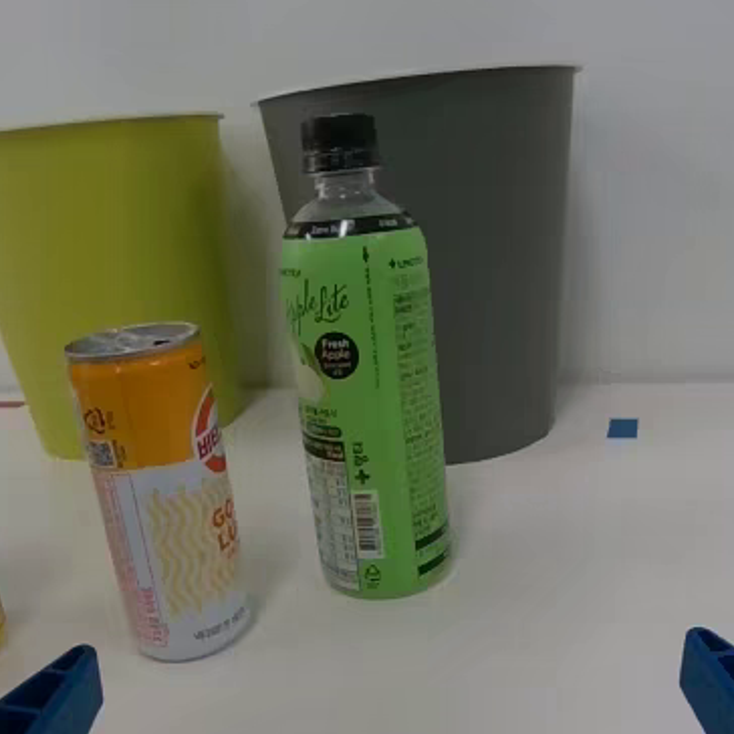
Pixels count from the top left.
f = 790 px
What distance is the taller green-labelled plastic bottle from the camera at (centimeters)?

32.3 centimetres.

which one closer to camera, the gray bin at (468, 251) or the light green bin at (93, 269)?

The gray bin.

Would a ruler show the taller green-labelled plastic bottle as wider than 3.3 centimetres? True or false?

True.

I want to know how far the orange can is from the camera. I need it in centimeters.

30.2 centimetres.

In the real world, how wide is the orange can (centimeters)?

5.1 centimetres.

